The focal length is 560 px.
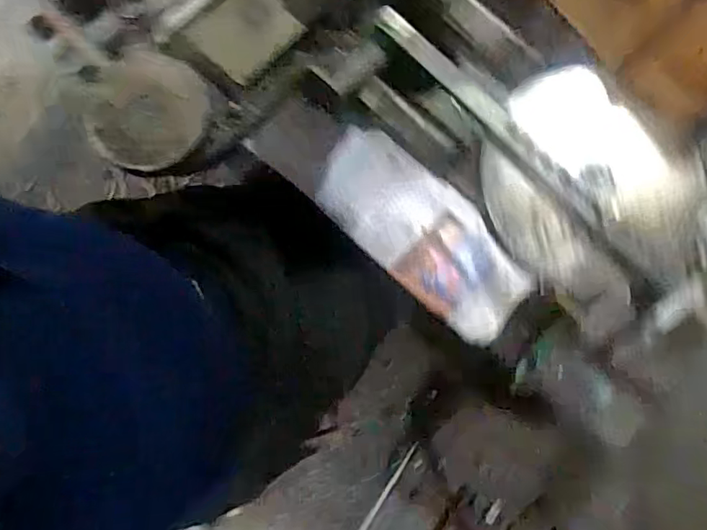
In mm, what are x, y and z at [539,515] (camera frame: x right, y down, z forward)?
(430, 582, 1297)

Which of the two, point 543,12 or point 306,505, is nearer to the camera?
point 543,12

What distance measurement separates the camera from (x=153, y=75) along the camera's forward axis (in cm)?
47.1

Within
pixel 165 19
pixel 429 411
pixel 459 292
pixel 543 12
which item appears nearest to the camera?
pixel 165 19

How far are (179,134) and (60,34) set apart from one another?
0.345 m

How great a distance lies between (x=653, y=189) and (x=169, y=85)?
0.440 metres

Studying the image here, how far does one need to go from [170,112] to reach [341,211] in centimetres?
22.6

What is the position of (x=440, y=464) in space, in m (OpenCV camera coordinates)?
(0.195, 0.447, 1.249)

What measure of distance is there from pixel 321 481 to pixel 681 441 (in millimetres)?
947

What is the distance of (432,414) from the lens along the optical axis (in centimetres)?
127.3

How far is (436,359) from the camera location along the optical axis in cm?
123.6

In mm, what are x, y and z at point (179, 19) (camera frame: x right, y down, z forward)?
(-153, -217, 490)

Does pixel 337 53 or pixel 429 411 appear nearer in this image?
pixel 337 53

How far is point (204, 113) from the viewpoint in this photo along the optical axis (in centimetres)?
47.0

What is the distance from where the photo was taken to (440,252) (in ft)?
1.903

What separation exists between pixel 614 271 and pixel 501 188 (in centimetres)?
11.9

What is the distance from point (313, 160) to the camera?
653 millimetres

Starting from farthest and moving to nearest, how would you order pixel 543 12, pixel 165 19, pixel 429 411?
pixel 429 411 > pixel 543 12 > pixel 165 19

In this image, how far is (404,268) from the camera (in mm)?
607

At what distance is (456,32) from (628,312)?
0.337 metres

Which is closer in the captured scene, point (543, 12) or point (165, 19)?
point (165, 19)

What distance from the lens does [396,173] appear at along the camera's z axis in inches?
23.14

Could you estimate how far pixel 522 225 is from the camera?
0.492m
